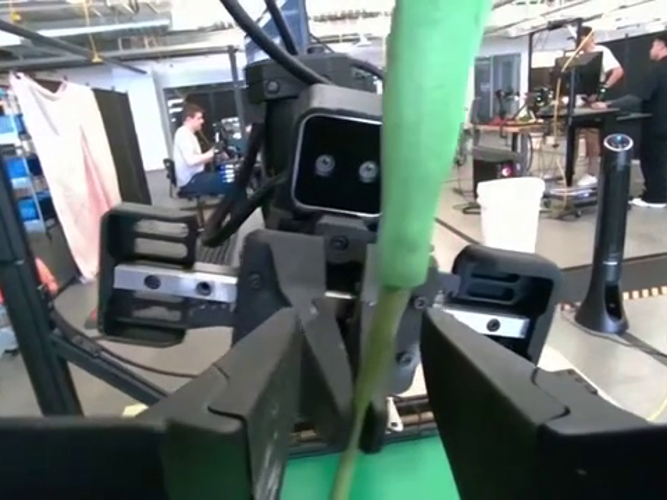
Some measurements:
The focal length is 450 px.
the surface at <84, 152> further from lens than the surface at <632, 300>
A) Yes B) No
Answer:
A)
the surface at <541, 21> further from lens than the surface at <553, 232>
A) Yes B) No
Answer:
A)
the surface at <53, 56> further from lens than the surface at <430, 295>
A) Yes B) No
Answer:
A)
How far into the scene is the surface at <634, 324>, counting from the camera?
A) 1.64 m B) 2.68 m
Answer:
B)
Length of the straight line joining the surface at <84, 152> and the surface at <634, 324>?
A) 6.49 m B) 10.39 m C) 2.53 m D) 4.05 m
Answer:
D)
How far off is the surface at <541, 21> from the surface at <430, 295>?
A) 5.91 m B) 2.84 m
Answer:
A)
